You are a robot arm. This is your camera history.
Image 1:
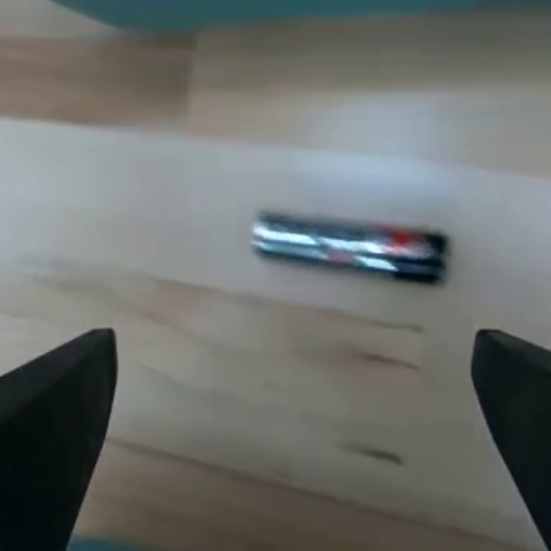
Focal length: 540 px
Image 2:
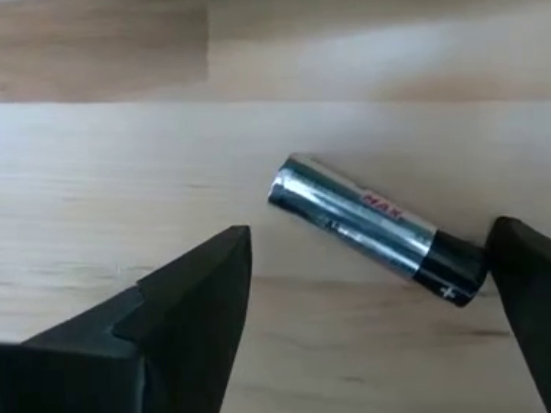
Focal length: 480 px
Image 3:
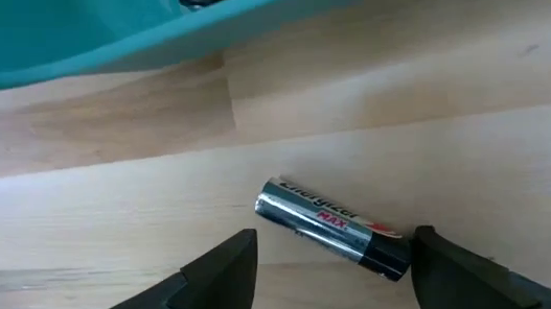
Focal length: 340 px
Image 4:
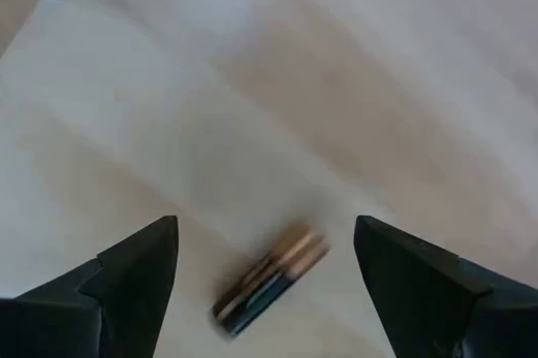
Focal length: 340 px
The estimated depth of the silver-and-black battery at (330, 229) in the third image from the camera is four inches.
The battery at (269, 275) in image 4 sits five inches from the camera.
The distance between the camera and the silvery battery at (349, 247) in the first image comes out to six inches.
